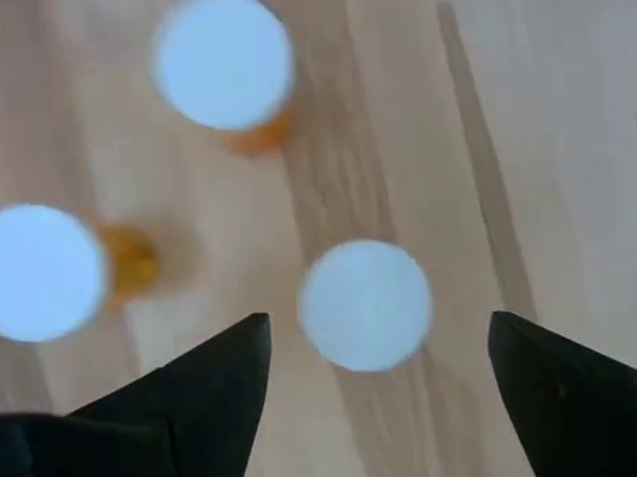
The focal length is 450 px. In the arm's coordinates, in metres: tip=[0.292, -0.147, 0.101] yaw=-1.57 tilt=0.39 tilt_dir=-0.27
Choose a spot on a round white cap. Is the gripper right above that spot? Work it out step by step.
Round white cap: at (363, 296)
Going straight down, the gripper lands at: (361, 314)
Offset right in the image ≈ 0.001 m
Offset up in the image ≈ 0.006 m
Image right, in the arm's axes = (cos(yaw), sin(yaw)) = (cos(-1.57), sin(-1.57)) = (0.001, -1.000)
Image up, in the arm's axes = (-sin(yaw), cos(yaw)) = (1.000, 0.001)
Move = offset right · image right + offset up · image up = 0.001 · (0.001, -1.000) + 0.006 · (1.000, 0.001) = (0.006, -0.001) m
Target = tip + move = (0.292, -0.147) + (0.006, -0.001) = (0.298, -0.148) m
Distance to move = √(0.006² + (-0.001)²) = 0.006 m
Lined up (within 0.02 m)? 0.006 < 0.02, so yes
